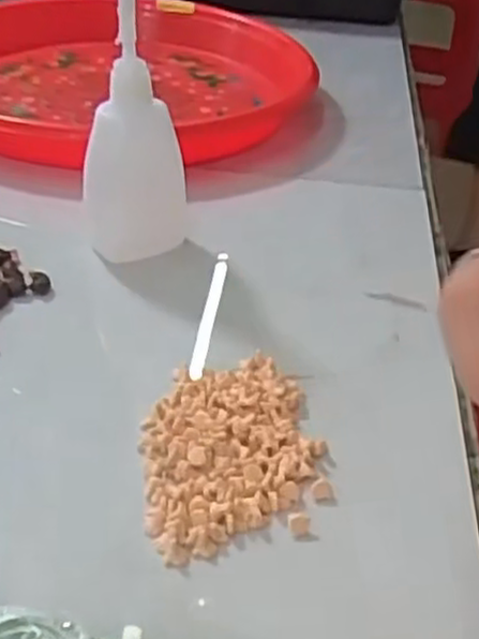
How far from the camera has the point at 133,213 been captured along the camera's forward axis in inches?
14.28

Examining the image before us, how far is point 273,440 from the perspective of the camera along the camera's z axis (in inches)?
10.36

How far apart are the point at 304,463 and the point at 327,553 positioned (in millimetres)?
33

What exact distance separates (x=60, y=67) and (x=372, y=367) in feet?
1.13

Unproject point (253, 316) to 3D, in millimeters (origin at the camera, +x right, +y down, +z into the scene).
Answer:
(6, -1, 329)

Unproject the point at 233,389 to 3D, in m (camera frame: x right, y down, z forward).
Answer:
(-0.002, 0.025, 0.283)

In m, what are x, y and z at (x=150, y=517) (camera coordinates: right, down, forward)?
(-0.026, 0.059, 0.241)

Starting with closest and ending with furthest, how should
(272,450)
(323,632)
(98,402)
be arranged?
(323,632), (272,450), (98,402)

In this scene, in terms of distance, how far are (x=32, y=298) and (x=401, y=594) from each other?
7.40 inches

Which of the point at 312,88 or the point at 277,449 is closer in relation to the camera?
the point at 277,449

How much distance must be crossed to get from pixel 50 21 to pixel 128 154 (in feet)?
0.93

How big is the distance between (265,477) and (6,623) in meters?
0.11

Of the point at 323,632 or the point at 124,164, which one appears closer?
the point at 323,632

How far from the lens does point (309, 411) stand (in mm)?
285

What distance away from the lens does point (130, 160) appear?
1.148 feet

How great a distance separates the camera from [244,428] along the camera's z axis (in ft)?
0.88

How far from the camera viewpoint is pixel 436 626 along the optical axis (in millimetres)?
218

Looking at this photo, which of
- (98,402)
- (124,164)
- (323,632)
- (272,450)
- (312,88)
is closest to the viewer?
(323,632)

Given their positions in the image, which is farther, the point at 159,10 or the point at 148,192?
the point at 159,10

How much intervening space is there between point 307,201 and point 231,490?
0.22 m

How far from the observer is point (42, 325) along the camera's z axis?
0.32 m

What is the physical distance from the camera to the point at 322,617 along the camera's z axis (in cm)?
21.9

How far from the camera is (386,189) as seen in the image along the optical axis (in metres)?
0.44
